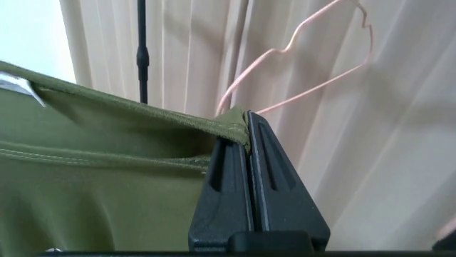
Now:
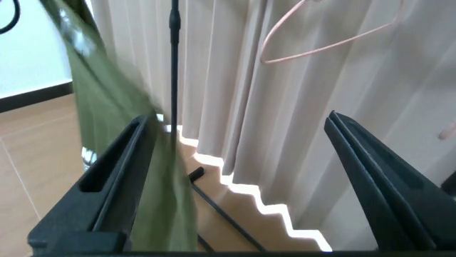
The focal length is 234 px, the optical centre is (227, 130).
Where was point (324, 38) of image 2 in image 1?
[299, 76]
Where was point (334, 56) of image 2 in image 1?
[310, 94]
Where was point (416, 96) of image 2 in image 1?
[394, 135]
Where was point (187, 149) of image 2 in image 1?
hidden
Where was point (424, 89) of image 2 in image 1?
[401, 128]
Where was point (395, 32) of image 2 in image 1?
[368, 72]
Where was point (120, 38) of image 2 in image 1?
[95, 72]
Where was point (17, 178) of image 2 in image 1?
out of view
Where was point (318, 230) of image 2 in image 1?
out of view
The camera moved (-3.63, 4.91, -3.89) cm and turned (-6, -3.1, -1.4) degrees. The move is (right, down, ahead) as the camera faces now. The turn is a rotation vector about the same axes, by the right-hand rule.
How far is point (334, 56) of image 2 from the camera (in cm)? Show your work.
In image 1: (310, 94)
Lens distortion: small
Without the rotation = (310, 94) rotated by (6, 3.1, 1.4) degrees = (328, 70)
Parallax in y = 70 - 56 = 14 px
Pixels from centre = 70 - 130 = -60 px
Depth = (focal length * move down - pixels from centre * move ahead) / parallax = (234 * 4.91 - (-60) * (-3.89)) / 14 = (1148.94 - 233.4) / 14 = 915.54 / 14 = 65.4 cm
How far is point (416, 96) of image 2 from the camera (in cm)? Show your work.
In image 1: (394, 135)
Lens distortion: small
Without the rotation = (394, 135) rotated by (6, 3.1, 1.4) degrees = (414, 115)
Parallax in y = 115 - 96 = 19 px
Pixels from centre = 115 - 130 = -15 px
Depth = (focal length * move down - pixels from centre * move ahead) / parallax = (234 * 4.91 - (-15) * (-3.89)) / 19 = (1148.94 - 58.35) / 19 = 1090.59 / 19 = 57.4 cm
